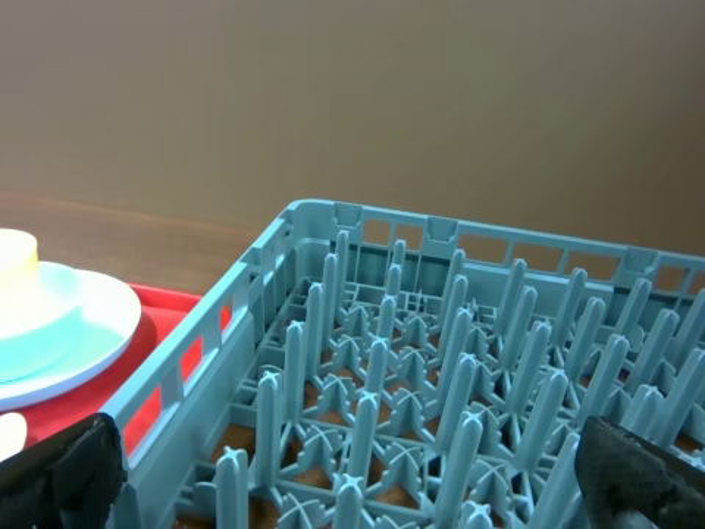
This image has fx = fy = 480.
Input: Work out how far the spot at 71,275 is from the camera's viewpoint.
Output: 39.5 centimeters.
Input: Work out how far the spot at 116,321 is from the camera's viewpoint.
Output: 40.3 centimeters.
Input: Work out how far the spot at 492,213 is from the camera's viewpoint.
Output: 59.6 centimeters.
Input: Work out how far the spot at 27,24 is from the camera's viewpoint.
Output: 59.4 centimeters.
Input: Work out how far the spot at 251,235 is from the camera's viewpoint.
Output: 63.7 centimeters.
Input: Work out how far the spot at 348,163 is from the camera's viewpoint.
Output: 59.9 centimeters.
